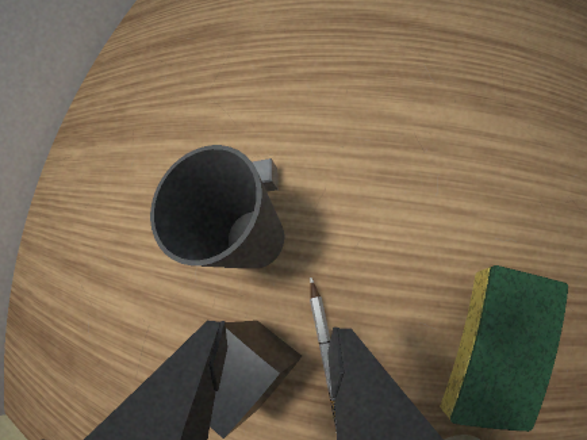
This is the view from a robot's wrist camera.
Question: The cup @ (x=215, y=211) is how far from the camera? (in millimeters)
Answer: Depth: 237 millimeters.

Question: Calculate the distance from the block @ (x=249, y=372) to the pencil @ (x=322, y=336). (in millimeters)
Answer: About 73 millimeters, straight-line.

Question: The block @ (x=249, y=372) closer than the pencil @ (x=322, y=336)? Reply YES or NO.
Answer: YES

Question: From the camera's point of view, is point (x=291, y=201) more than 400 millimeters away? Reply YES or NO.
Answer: NO

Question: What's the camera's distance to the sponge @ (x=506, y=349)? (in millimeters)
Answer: The sponge @ (x=506, y=349) sits about 157 millimeters away.

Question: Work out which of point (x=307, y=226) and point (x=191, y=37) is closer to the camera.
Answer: point (x=307, y=226)

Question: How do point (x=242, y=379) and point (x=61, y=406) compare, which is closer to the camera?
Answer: Point (x=242, y=379) is nearer the lens.

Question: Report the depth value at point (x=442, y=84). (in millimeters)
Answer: About 263 millimeters.

